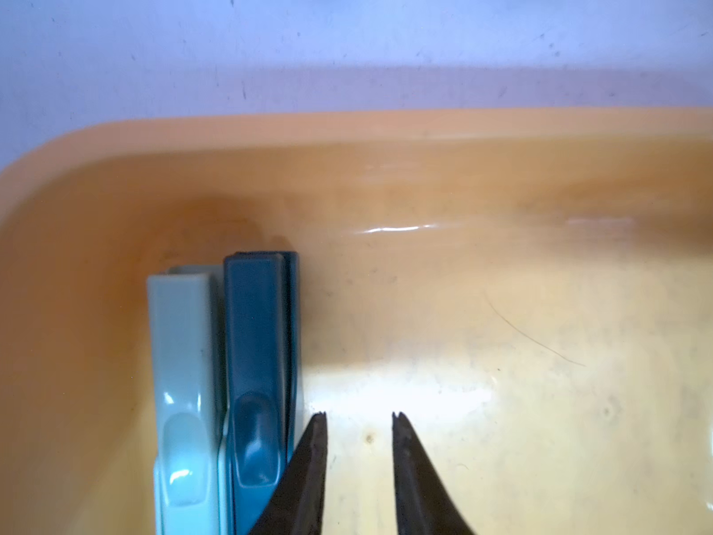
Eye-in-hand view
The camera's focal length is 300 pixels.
The spot at (595, 55) has a depth from the camera of 146 millimeters.
The camera is separated from the pale green pliers near (179, 361) by 104 millimeters.
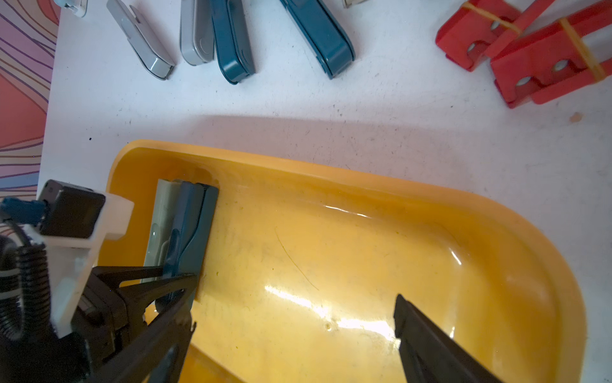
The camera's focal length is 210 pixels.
The spot at (140, 245) has a depth from the camera of 264 millimeters.
The camera is separated from the spot at (297, 285) by 212 millimeters.
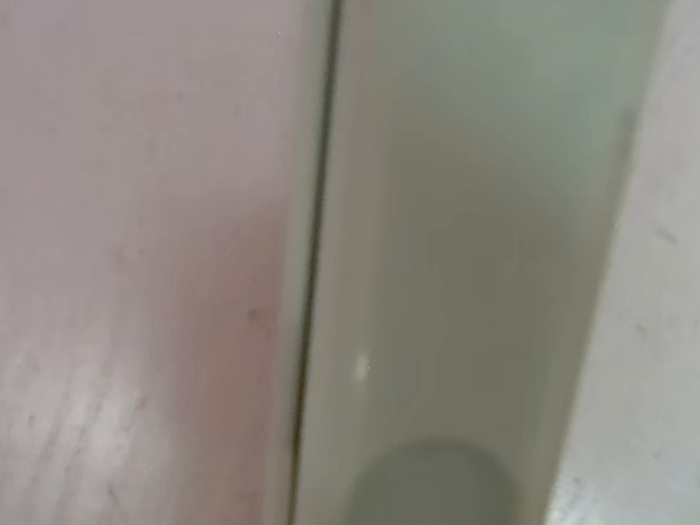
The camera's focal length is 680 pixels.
The spot at (14, 240) has a depth from the camera of 77 millimeters.
The camera is separated from the spot at (235, 196) by 78 millimeters.
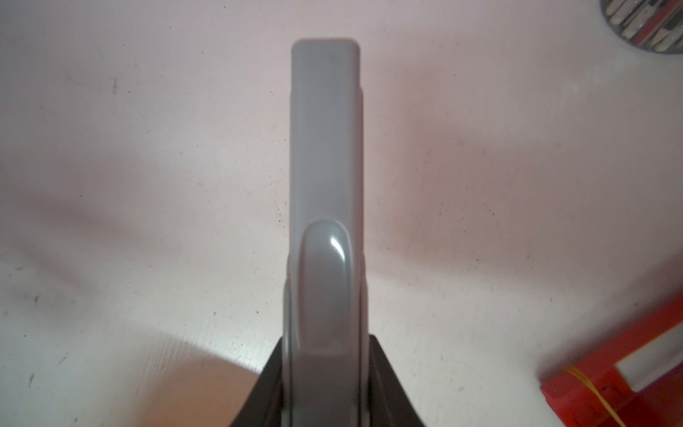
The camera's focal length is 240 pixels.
The grey pruning plier near (326, 148) has a depth from the camera of 77 millimeters.
The camera is separated from the spot at (617, 360) by 141 millimeters.
